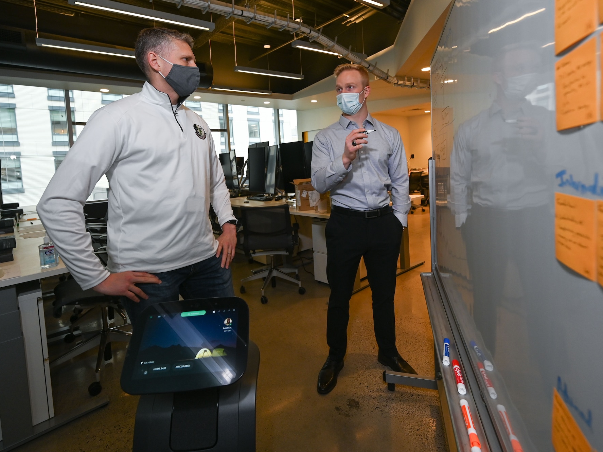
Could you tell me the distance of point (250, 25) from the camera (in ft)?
23.4

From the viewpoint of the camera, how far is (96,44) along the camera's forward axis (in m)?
6.11

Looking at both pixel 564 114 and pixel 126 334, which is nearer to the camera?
pixel 564 114

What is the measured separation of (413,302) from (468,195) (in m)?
2.43

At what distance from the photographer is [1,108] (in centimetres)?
642

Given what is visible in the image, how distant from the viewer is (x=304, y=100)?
9470 mm

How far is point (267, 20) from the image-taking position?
4.78 metres

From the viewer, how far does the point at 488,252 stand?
782mm

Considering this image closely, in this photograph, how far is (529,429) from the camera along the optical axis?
567 millimetres

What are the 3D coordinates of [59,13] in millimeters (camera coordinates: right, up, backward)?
(-4162, 3654, -5973)

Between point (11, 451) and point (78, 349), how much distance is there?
67 centimetres

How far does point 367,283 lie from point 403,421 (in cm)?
189

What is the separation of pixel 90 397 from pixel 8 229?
7.50 ft

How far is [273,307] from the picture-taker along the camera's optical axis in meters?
3.28

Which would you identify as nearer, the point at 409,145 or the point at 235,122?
the point at 235,122

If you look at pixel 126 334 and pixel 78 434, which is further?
pixel 126 334

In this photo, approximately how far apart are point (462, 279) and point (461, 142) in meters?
0.41

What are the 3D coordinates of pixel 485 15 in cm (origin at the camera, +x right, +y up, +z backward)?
(39, 45, -74)

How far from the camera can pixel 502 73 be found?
2.12ft

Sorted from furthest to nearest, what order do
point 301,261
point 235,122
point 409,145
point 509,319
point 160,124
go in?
point 409,145, point 235,122, point 301,261, point 160,124, point 509,319

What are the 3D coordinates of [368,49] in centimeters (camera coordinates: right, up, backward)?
(142, 376, -748)

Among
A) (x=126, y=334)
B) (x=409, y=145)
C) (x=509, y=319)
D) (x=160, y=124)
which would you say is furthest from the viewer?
(x=409, y=145)

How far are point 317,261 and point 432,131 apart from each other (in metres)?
2.17
